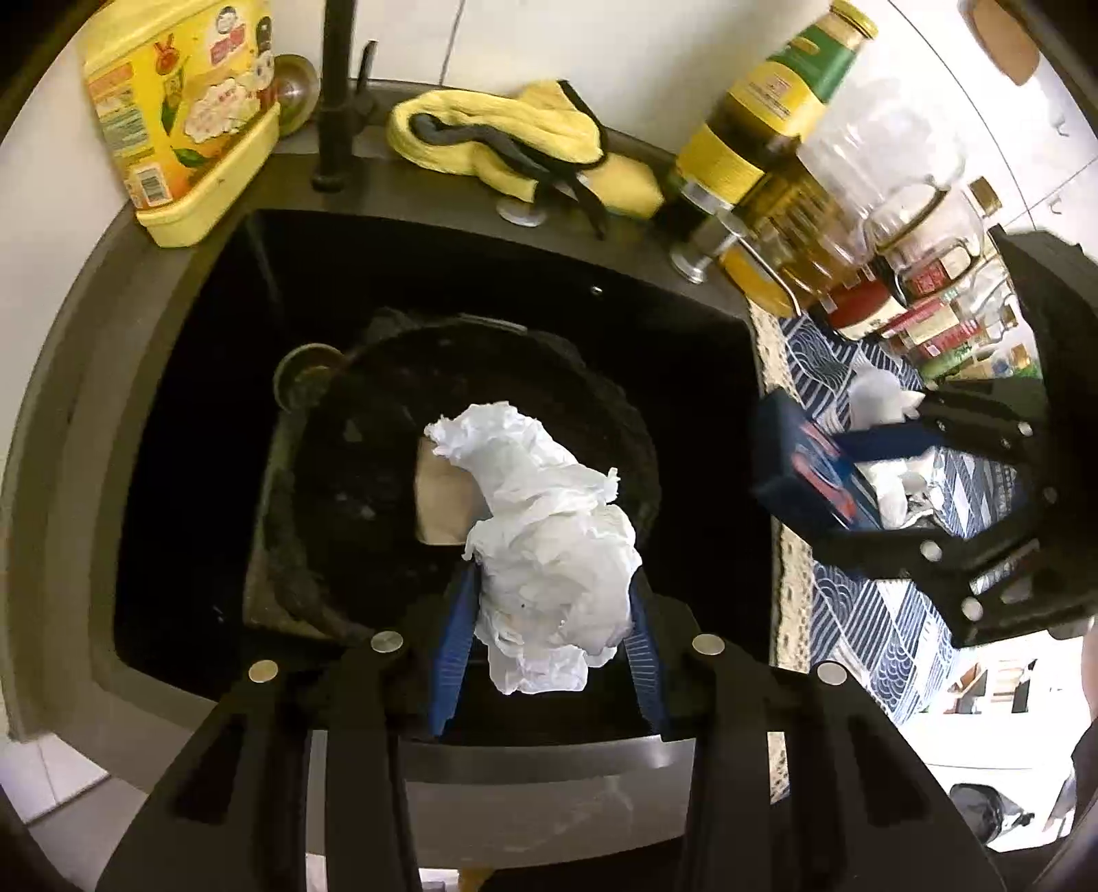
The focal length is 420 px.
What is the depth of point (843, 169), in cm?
20.4
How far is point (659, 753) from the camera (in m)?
0.193
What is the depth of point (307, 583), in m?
0.208
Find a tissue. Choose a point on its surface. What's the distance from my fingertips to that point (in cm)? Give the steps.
Where the fingertips would meet: pixel (550, 569), depth ≈ 13.1 cm
Tissue: pixel (554, 549), depth ≈ 10.1 cm
Forward = object depth - fingertip depth = 10.1 - 13.1 = -3.0 cm
Right of the fingertips ≈ 0.1 cm
Down from the fingertips ≈ -1.3 cm
Straight-line distance = √(forward² + right² + down²) = √((-3.0)² + 0.1² + (-1.3)²) = 3.3 cm
